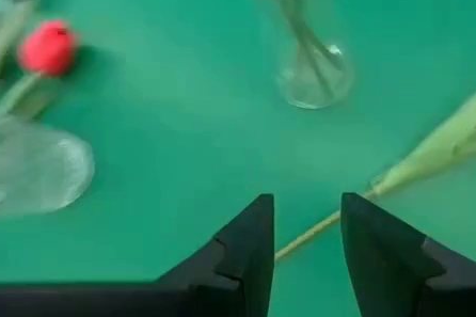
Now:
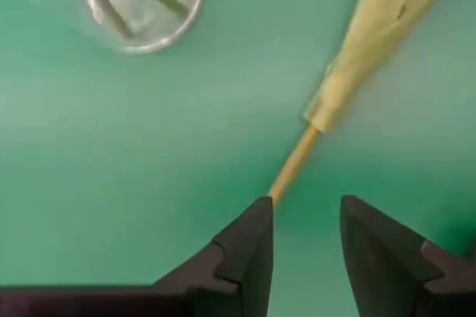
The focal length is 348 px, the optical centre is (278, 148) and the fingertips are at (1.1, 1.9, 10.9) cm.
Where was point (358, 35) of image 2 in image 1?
[427, 148]
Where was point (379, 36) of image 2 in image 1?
[440, 155]
